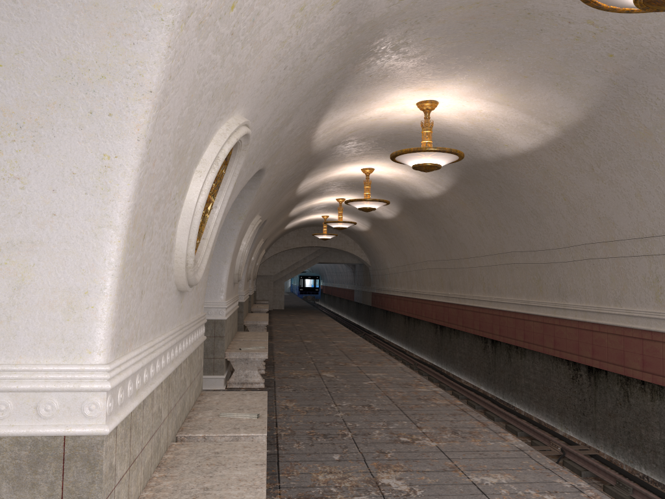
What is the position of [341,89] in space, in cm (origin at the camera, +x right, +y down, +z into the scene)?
(10, -172, 618)

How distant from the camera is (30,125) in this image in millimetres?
2056

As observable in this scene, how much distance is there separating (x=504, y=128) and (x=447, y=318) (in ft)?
28.5

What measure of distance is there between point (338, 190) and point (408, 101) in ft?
26.0

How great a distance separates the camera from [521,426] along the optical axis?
32.4 feet

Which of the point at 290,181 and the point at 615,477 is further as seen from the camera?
the point at 290,181

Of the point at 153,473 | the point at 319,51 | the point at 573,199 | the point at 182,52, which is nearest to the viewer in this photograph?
the point at 182,52

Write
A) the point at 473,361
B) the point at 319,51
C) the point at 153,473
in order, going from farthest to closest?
the point at 473,361 > the point at 319,51 > the point at 153,473

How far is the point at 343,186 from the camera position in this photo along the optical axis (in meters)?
15.1

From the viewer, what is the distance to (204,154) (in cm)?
334

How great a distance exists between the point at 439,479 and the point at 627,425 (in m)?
4.94

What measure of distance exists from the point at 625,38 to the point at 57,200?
5166mm

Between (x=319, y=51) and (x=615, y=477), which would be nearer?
(x=319, y=51)

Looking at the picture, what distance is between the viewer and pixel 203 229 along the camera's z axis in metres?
4.27

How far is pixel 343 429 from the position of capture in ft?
19.7

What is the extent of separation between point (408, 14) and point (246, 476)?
3790 millimetres

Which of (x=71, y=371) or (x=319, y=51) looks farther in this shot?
(x=319, y=51)

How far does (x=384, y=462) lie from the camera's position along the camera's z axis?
497 cm

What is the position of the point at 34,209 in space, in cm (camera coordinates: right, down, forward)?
(-111, -15, 214)

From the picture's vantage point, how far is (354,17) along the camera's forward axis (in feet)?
13.9

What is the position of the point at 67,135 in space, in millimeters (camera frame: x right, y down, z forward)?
(-958, -411, 2079)

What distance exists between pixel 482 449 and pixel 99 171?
4532mm

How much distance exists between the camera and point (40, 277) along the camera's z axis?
217 cm
